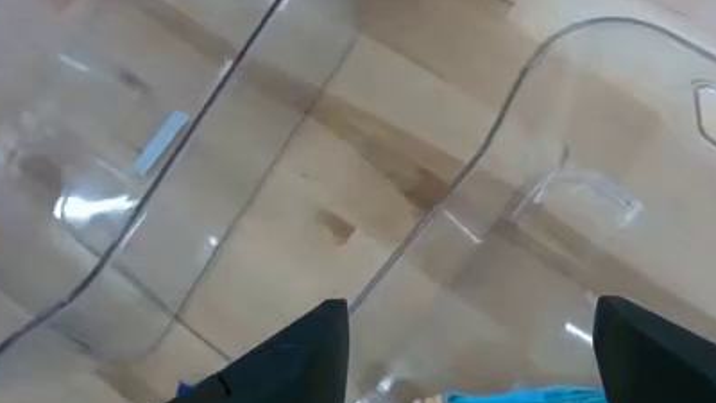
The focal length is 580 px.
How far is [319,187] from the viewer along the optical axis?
0.300 metres

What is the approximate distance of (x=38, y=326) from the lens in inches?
12.28

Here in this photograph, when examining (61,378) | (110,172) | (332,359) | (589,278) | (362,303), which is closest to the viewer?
(332,359)

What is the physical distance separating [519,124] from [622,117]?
0.050m

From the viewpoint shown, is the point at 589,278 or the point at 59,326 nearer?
the point at 589,278

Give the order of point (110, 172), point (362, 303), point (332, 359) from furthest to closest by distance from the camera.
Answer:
point (110, 172) → point (362, 303) → point (332, 359)

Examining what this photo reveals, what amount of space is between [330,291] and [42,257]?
6.12 inches

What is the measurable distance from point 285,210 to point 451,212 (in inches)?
3.30

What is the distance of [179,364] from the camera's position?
0.954 feet

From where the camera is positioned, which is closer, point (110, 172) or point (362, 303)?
point (362, 303)

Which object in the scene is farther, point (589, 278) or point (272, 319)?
point (272, 319)

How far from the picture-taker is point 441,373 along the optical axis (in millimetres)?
262

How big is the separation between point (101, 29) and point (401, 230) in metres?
0.213

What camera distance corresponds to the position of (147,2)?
35.4cm

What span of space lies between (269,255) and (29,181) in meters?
0.143

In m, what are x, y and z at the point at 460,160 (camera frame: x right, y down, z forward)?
(0.052, -0.020, 0.288)

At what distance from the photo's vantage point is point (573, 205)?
269mm

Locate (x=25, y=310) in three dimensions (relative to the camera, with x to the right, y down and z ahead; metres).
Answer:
(-0.168, 0.056, 0.316)

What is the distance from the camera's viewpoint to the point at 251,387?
7.2 cm

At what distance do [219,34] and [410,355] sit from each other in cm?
20.4

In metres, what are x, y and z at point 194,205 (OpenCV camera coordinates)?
(-0.083, 0.002, 0.312)

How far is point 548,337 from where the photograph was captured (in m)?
0.255

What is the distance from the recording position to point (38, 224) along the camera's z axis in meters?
0.328
